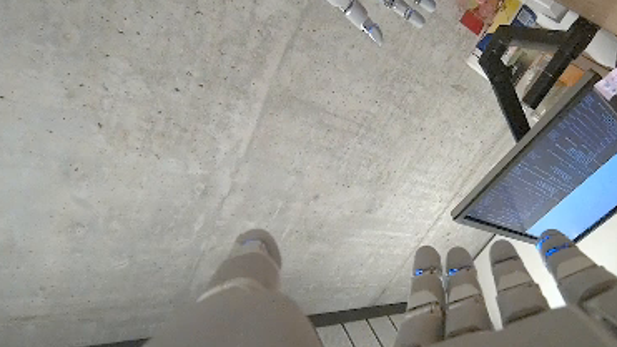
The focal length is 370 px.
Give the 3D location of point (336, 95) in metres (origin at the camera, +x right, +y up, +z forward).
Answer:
(0.101, 0.221, 1.232)

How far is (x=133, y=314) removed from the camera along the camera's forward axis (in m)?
1.43

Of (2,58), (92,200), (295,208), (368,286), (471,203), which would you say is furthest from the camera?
(368,286)

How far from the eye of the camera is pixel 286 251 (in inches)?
62.01

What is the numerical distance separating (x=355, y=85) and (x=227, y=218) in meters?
0.60

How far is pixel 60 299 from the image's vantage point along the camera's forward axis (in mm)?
1261

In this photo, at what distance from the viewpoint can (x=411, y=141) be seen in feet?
4.89

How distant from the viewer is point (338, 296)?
6.445 ft

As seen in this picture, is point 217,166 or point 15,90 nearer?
point 15,90

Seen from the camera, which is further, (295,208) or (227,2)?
(295,208)

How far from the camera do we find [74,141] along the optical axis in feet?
3.36

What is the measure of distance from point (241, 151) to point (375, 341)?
4.414ft

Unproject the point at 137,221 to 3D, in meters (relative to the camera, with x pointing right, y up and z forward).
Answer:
(-0.498, -0.144, 1.213)

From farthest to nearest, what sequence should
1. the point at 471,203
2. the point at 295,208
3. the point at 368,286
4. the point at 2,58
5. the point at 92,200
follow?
the point at 368,286 > the point at 295,208 > the point at 92,200 > the point at 2,58 > the point at 471,203

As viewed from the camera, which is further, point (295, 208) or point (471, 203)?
point (295, 208)

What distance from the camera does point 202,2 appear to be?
0.96 metres

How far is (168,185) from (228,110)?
27.5 centimetres

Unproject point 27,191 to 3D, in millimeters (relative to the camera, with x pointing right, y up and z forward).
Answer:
(-666, -56, 1047)

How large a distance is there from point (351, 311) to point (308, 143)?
119.2 cm

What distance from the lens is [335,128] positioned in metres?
1.31

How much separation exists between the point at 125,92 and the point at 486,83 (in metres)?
1.25

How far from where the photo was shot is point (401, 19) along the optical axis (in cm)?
117.0

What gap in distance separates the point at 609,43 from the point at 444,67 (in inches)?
26.24
